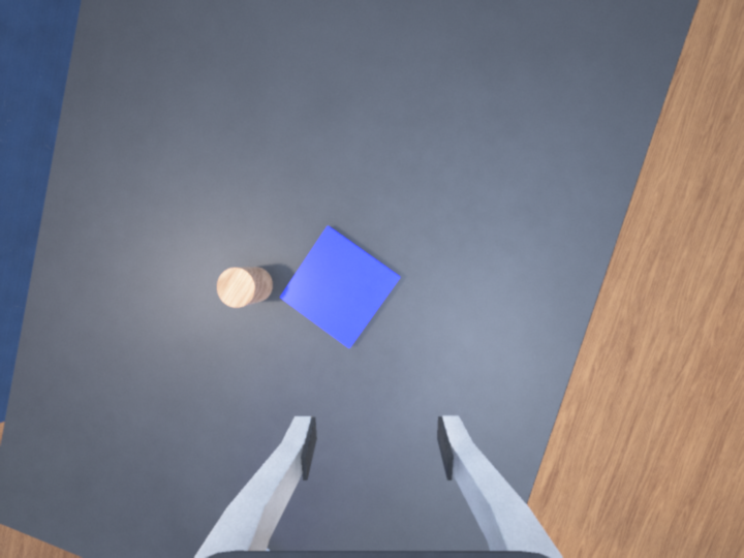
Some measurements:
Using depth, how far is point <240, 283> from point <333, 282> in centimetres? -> 9.9 centimetres
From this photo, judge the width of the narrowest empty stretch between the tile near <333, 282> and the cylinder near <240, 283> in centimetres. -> 1.6 centimetres
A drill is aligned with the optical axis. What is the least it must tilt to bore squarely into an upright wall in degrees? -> 82 degrees
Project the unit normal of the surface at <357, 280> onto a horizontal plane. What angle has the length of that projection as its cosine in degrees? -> 90 degrees
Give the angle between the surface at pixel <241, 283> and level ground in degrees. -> 0 degrees
